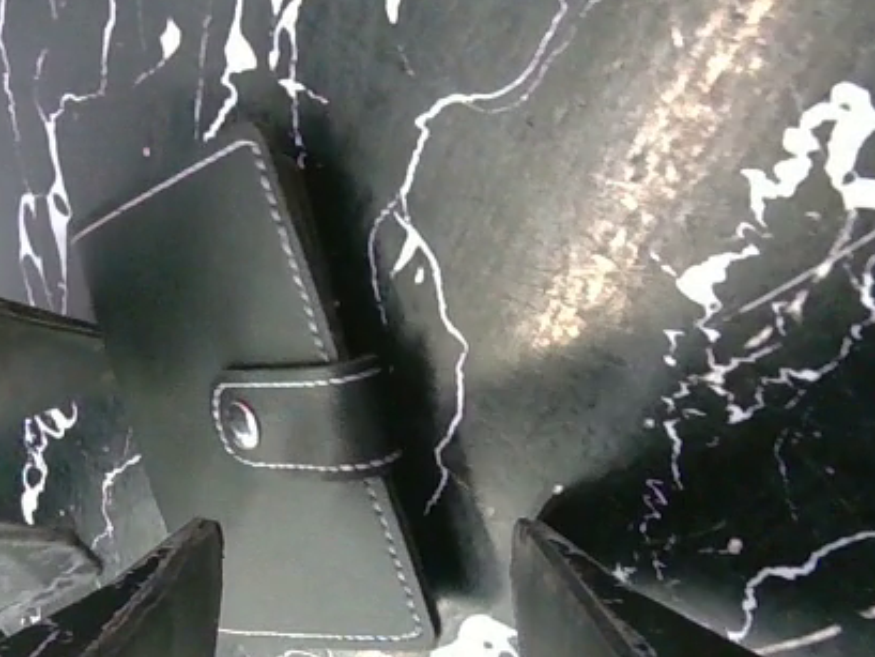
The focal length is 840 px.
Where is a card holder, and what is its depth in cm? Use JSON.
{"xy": [251, 405], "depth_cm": 16.6}
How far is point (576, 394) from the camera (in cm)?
13.5
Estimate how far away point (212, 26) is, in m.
0.160
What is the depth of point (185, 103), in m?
0.172
